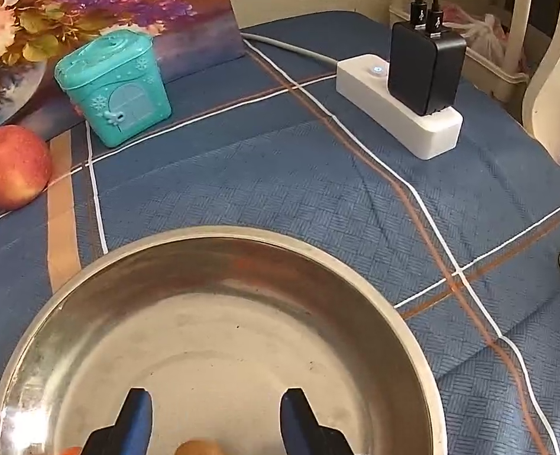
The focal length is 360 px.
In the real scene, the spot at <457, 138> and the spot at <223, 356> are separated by ten inches, point to point.
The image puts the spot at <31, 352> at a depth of six inches.
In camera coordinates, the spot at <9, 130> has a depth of ten inches.
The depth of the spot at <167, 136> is twelve inches.
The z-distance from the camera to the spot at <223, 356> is seven inches.
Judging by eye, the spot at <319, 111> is twelve inches from the camera.
